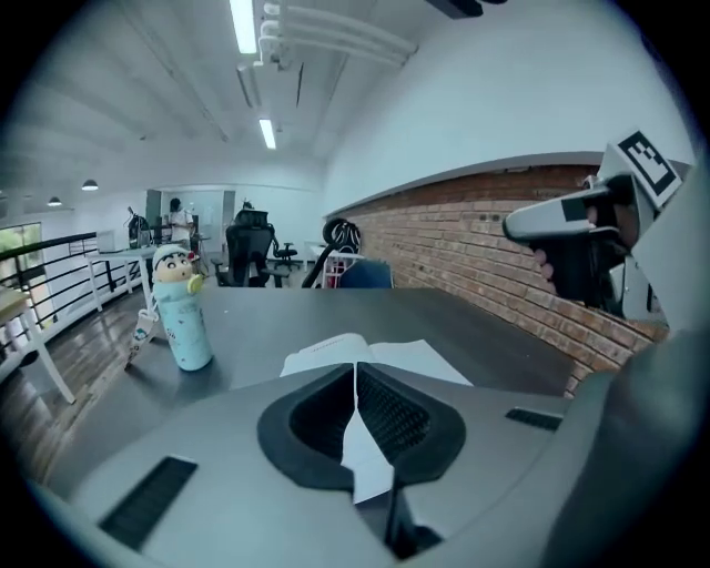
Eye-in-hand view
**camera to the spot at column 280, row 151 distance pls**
roughly 12.4 feet

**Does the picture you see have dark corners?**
Yes, the wide, fisheye-like view fades to black at the corners.

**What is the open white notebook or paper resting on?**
It is resting on the dark grey table.

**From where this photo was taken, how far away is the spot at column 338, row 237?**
roughly 7.3 feet

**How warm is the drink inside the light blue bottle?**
I can't tell from a photo how warm it is, or whether there's a drink inside at all.

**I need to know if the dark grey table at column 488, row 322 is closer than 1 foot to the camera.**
no

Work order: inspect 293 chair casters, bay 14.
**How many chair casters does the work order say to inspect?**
293 chair casters

